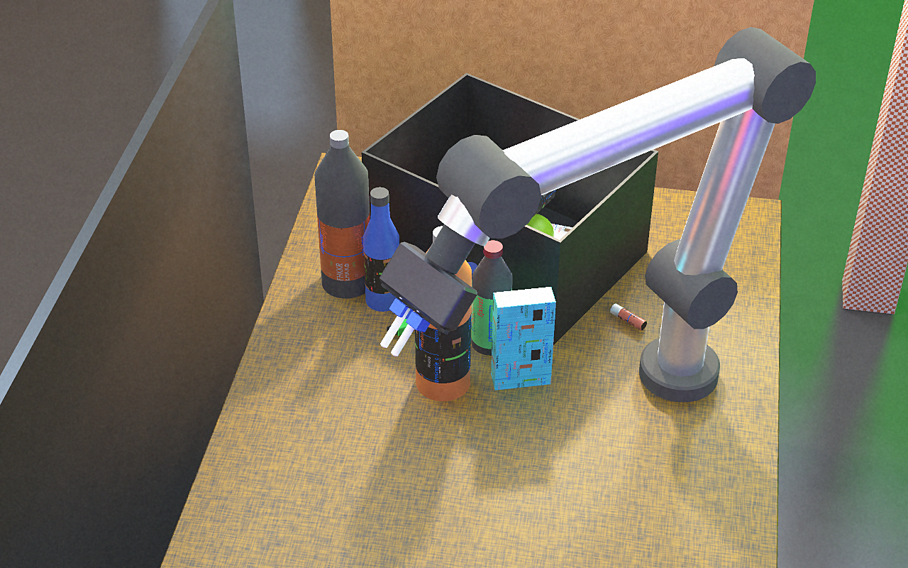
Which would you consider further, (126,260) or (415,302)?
(126,260)

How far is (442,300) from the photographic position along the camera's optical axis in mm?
2038

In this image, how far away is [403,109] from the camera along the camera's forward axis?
3083 mm

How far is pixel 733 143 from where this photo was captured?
2.214 m

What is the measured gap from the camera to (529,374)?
2.477 meters

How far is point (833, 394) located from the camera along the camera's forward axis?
3643mm

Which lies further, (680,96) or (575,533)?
(575,533)

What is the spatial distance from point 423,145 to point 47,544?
0.986 metres

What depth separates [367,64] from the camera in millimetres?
3027

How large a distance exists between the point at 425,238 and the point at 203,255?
1.439ft

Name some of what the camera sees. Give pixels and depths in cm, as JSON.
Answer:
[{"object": "battery", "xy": [628, 317], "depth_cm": 259.9}]

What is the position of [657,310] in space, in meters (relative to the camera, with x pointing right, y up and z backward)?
(0.347, -0.045, -2.635)

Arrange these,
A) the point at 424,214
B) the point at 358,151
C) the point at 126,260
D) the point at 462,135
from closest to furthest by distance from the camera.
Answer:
the point at 126,260, the point at 424,214, the point at 462,135, the point at 358,151

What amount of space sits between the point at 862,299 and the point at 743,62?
182.5cm

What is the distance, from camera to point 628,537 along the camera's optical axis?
2261mm

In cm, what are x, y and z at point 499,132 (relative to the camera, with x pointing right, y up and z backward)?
(8.3, 27.5, -281.0)

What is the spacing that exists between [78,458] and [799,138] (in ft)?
8.949

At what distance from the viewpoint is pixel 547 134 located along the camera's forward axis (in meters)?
2.072
